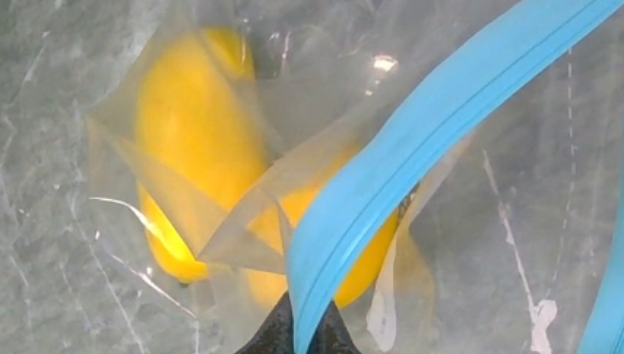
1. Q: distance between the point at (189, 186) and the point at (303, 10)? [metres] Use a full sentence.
The point at (189, 186) and the point at (303, 10) are 0.11 m apart.
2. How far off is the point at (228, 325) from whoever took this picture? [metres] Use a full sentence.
From the lens, the point at (228, 325) is about 0.34 m away.
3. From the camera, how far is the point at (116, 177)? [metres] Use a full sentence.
The range from the camera to the point at (116, 177) is 0.35 m.
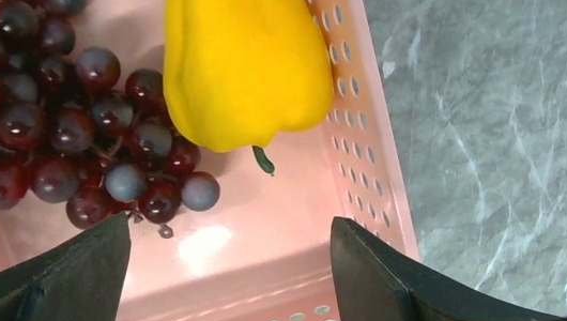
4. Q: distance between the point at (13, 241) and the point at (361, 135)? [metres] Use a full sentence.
The point at (13, 241) and the point at (361, 135) are 0.20 m apart.
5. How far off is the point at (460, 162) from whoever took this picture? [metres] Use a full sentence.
From the lens, the point at (460, 162) is about 0.28 m away.
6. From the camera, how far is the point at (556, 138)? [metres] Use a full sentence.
The range from the camera to the point at (556, 138) is 0.29 m.
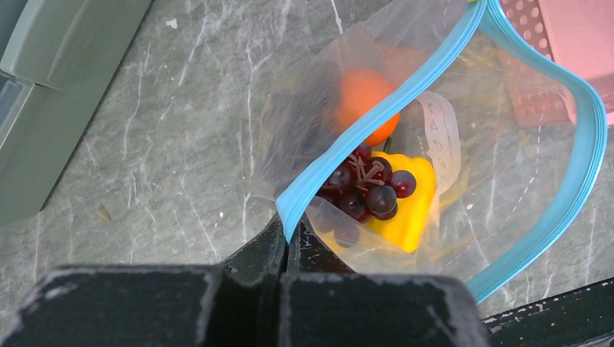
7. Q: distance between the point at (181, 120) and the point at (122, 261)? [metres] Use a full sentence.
The point at (181, 120) and the point at (122, 261) are 0.18 m apart.
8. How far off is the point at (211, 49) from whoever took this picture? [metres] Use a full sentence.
From the lens, the point at (211, 49) is about 0.35 m away.
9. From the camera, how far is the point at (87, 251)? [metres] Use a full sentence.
The range from the camera to the point at (87, 251) is 0.35 m.
